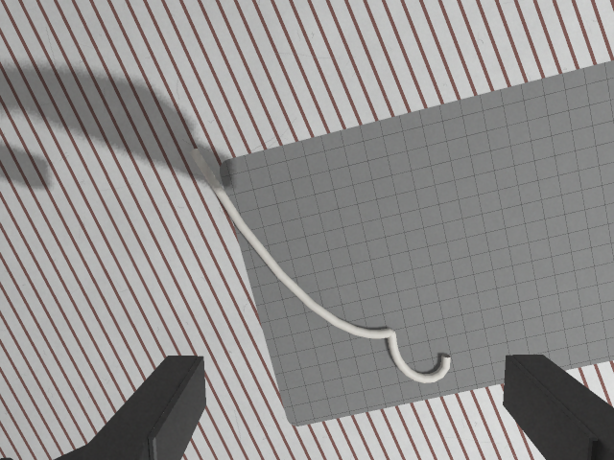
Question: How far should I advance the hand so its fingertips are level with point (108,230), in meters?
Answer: around 0.175 m

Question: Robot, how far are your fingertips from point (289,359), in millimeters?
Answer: around 191 mm

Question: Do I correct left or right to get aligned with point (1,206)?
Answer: left

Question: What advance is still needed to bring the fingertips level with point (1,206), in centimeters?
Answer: around 17.6 cm

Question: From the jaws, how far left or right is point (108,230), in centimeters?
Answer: 15.7 cm left

